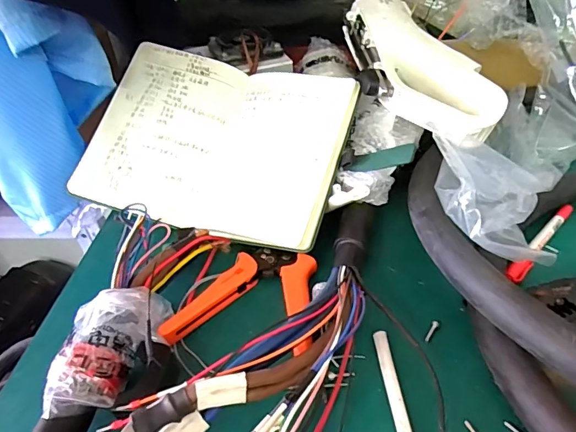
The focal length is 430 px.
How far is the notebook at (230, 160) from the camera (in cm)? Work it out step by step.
Edges: (103, 116), (336, 169)
Real size parallel to the image plane ≈ 26.9 cm
Size in pixels = √((336 − 103)² + (169 − 116)²) = 239 px
Distance = focal length × real size ÷ size in pixels = 430 × 26.9 ÷ 239 = 48.4 cm
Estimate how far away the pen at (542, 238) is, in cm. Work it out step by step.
Edges: (567, 204), (511, 281)
Real size parallel to the image plane ≈ 9.4 cm
Size in pixels = √((567 − 511)² + (281 − 204)²) = 95 px
Distance = focal length × real size ÷ size in pixels = 430 × 9.4 ÷ 95 = 42.5 cm
